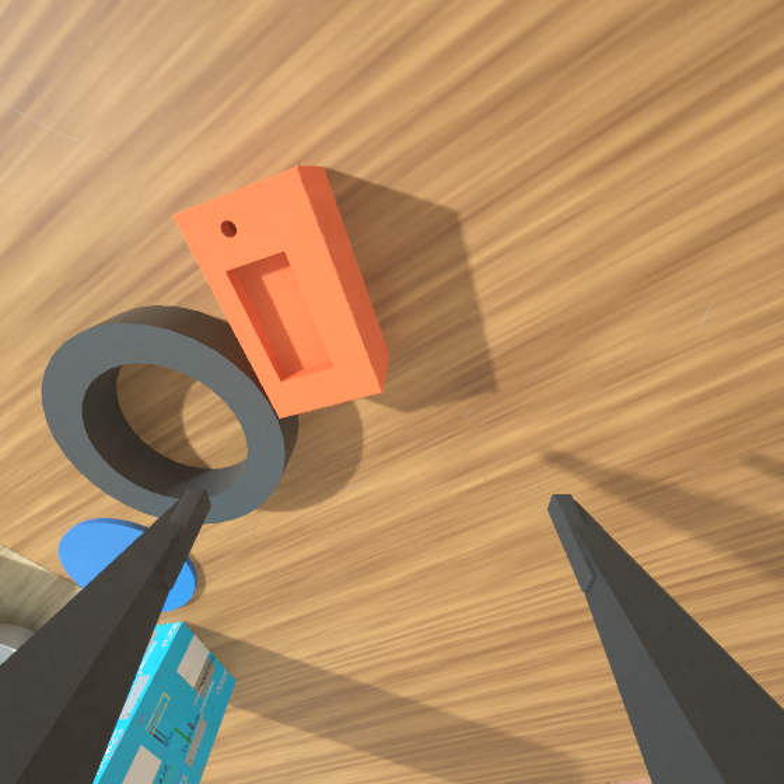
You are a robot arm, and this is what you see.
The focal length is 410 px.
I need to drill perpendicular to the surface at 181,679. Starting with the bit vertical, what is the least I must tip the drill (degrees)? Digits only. 90
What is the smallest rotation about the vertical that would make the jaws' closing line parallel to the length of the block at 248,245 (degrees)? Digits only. 71
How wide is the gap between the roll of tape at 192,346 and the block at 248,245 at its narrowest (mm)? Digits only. 8
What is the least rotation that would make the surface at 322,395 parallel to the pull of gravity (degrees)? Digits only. 90
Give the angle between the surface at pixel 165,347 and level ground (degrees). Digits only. 0
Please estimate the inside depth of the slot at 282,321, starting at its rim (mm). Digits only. 7
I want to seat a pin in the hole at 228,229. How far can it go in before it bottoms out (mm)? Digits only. 7
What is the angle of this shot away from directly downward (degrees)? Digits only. 29
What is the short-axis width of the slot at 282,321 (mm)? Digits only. 22
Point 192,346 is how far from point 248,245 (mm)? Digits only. 55
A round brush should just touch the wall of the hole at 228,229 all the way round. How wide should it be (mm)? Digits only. 5
